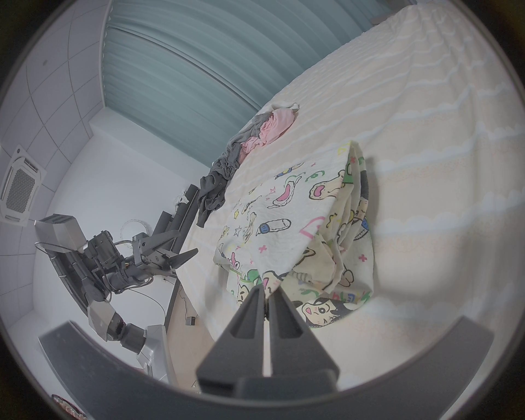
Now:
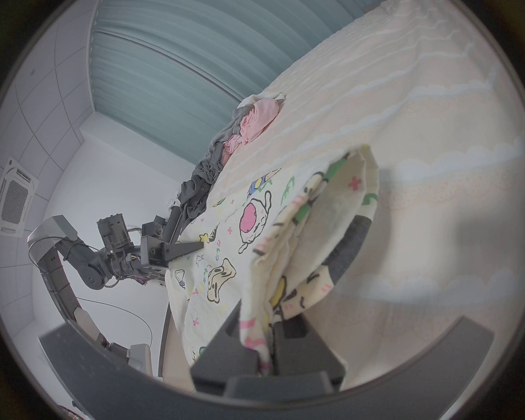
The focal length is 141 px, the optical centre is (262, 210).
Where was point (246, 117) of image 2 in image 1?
[266, 122]
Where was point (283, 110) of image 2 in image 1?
[298, 119]
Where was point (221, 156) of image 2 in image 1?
[239, 155]
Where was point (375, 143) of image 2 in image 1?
[365, 150]
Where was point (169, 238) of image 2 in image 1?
[175, 233]
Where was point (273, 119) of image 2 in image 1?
[289, 126]
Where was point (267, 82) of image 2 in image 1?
[277, 87]
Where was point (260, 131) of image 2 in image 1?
[278, 135]
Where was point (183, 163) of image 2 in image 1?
[191, 161]
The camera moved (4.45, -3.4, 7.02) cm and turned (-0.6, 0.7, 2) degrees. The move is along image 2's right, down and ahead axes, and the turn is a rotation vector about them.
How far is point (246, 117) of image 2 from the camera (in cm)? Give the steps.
In image 1: (266, 122)
Lens distortion: too large to triangulate
Depth by eye ≈ 37.2 cm
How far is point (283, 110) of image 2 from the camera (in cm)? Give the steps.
In image 1: (298, 119)
Lens distortion: too large to triangulate
Depth by eye ≈ 31.9 cm
